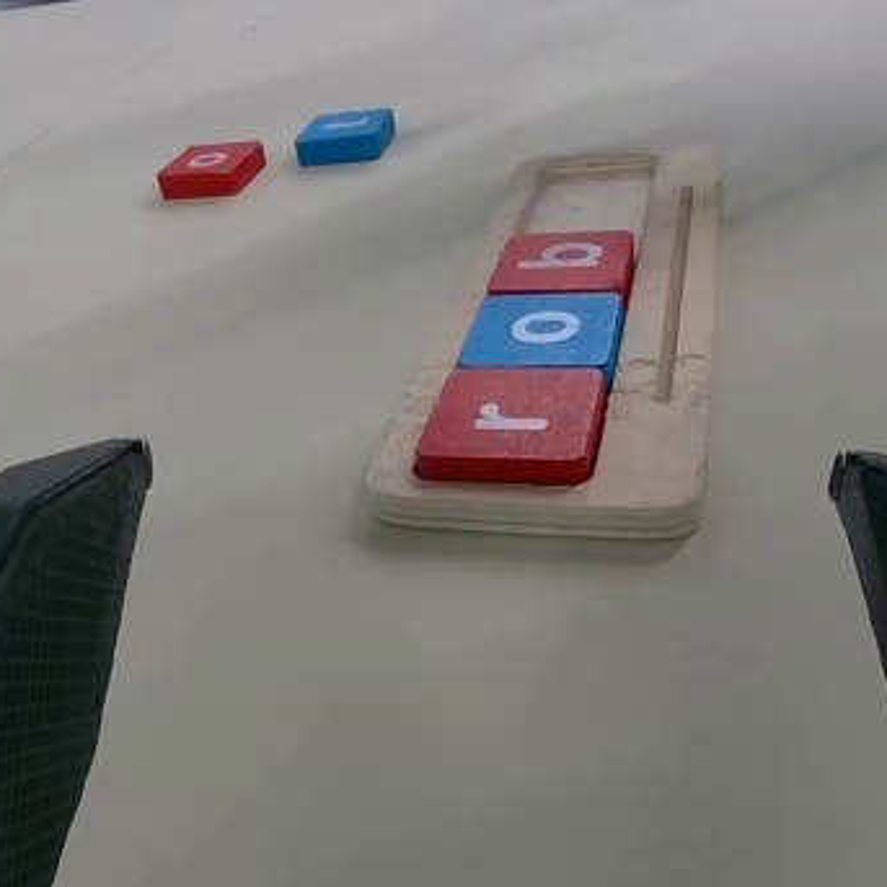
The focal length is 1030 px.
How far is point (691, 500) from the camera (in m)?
0.184
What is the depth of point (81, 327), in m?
0.309
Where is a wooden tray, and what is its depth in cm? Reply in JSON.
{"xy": [642, 492], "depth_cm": 18.5}
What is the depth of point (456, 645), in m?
0.174
